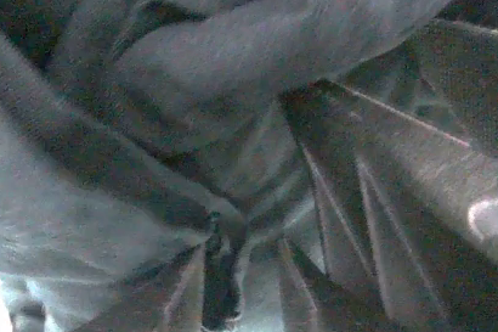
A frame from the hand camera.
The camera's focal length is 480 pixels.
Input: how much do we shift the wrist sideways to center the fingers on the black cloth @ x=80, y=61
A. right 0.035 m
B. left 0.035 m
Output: B.
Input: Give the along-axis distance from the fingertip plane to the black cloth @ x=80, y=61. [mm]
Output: 10 mm
